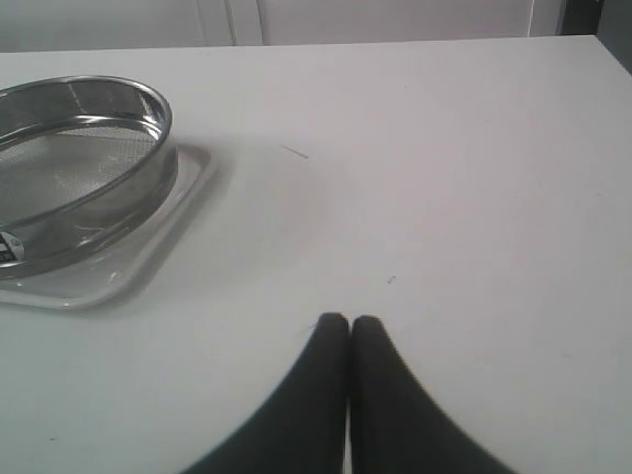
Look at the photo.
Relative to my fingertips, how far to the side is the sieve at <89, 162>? The horizontal offset in the image from the tool tip to the sieve at <89, 162> is 21.9 cm to the left.
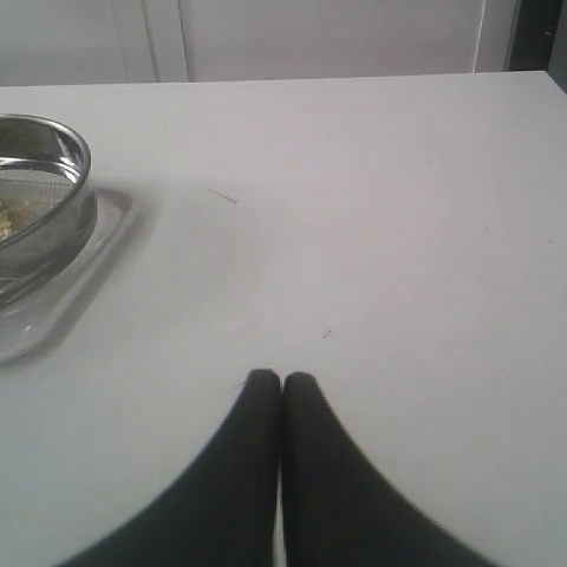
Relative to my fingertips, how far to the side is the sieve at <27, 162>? The horizontal offset in the image from the tool tip to the sieve at <27, 162> is 20.7 cm to the left.
